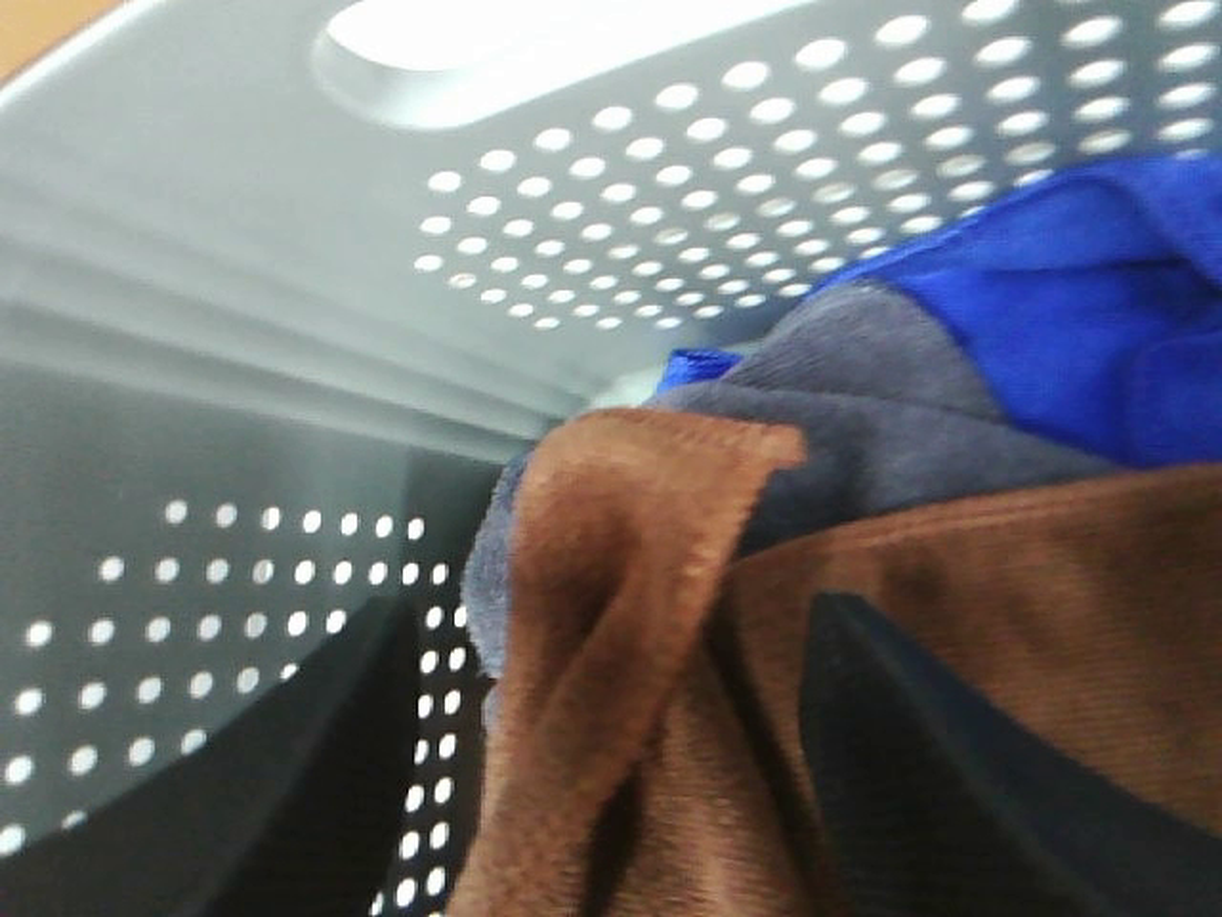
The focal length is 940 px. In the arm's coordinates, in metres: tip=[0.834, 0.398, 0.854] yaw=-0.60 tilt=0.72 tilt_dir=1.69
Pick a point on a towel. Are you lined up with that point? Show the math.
Towel: pixel (631, 633)
Where the gripper would land if lowered straight down: (632, 660)
Gap right in the picture ≈ -0.001 m
Gap up in the picture ≈ 0.004 m
Picture right, in the arm's axes = (cos(yaw), sin(yaw)) = (cos(-0.60), sin(-0.60)) = (0.825, -0.565)
Picture up, in the arm's axes = (-sin(yaw), cos(yaw)) = (0.565, 0.825)
Move = gap right × picture right + gap up × picture up = -0.001 × (0.825, -0.565) + 0.004 × (0.565, 0.825) = (0.001, 0.004) m
Goal = tip + move = (0.834, 0.398) + (0.001, 0.004) = (0.835, 0.402) m
Distance to move = √(0.001² + 0.004²) = 0.004 m
Lined up (within 0.02 m)? 0.004 < 0.02, so yes
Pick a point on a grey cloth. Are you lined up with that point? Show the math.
Grey cloth: pixel (860, 383)
Where the gripper would land if lowered straight down: (632, 660)
Gap right in the picture ≈ 0.017 m
Gap up in the picture ≈ 0.048 m
Picture right, in the arm's axes = (cos(yaw), sin(yaw)) = (cos(-0.60), sin(-0.60)) = (0.825, -0.565)
Picture up, in the arm's axes = (-sin(yaw), cos(yaw)) = (0.565, 0.825)
Move = gap right × picture right + gap up × picture up = 0.017 × (0.825, -0.565) + 0.048 × (0.565, 0.825) = (0.041, 0.030) m
Goal = tip + move = (0.834, 0.398) + (0.041, 0.030) = (0.875, 0.428) m
Distance to move = √(0.041² + 0.030²) = 0.051 m
Lined up (within 0.02 m)? 0.051 ≥ 0.02, so no
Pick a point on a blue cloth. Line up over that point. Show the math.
Blue cloth: pixel (1070, 308)
Where the gripper would land if lowered straight down: (632, 660)
Gap right in the picture ≈ 0.053 m
Gap up in the picture ≈ 0.058 m
Picture right, in the arm's axes = (cos(yaw), sin(yaw)) = (cos(-0.60), sin(-0.60)) = (0.825, -0.565)
Picture up, in the arm's axes = (-sin(yaw), cos(yaw)) = (0.565, 0.825)
Move = gap right × picture right + gap up × picture up = 0.053 × (0.825, -0.565) + 0.058 × (0.565, 0.825) = (0.076, 0.018) m
Goal = tip + move = (0.834, 0.398) + (0.076, 0.018) = (0.910, 0.416) m
Distance to move = √(0.076² + 0.018²) = 0.078 m
Already lined up (within 0.02 m)? 0.078 ≥ 0.02, so no
